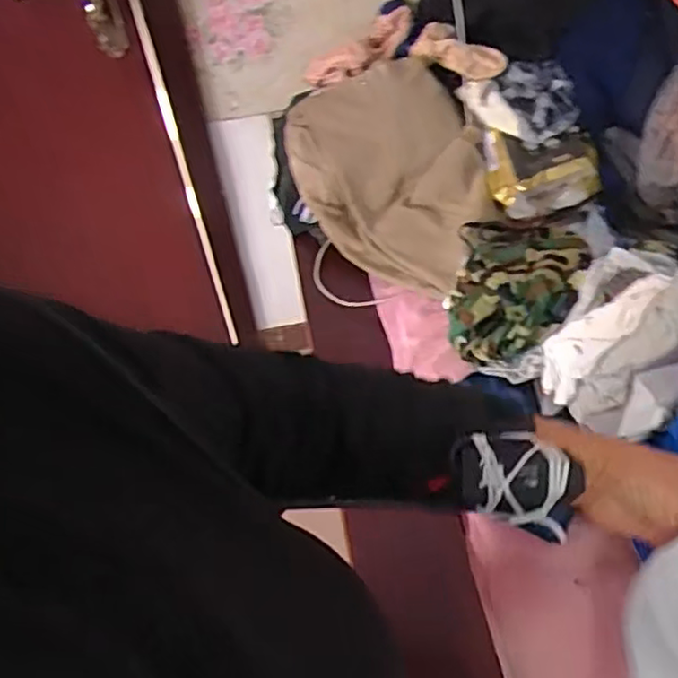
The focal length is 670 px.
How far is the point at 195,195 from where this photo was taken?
1522mm

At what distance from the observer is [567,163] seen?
2.976 feet

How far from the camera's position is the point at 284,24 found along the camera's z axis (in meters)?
1.177

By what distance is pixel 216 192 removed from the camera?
148.8 centimetres

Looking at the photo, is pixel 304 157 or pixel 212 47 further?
pixel 212 47

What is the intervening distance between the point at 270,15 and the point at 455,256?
0.588 meters

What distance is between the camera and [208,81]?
1.261 m

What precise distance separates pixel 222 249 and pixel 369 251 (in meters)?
0.690

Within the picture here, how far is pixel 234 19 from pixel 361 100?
313mm

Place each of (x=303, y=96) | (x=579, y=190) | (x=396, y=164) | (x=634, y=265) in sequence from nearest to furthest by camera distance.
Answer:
(x=634, y=265)
(x=579, y=190)
(x=396, y=164)
(x=303, y=96)

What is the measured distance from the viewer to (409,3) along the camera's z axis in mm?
1161

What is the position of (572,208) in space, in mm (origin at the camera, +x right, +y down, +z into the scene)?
(326, -182, 933)

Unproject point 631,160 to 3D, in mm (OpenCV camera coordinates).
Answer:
(413, -251, 945)

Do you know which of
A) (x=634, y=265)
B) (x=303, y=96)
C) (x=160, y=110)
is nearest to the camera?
(x=634, y=265)

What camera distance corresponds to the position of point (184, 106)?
1339mm

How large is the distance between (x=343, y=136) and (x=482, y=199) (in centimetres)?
24.0

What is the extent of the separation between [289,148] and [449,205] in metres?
0.273

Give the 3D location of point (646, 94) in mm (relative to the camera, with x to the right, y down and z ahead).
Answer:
(439, -349, 956)

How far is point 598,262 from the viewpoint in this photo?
717 millimetres

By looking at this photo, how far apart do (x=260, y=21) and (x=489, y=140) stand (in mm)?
491

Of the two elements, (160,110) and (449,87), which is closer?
(449,87)

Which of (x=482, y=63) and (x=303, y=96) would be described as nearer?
(x=482, y=63)

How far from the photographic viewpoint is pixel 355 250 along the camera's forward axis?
0.991 meters
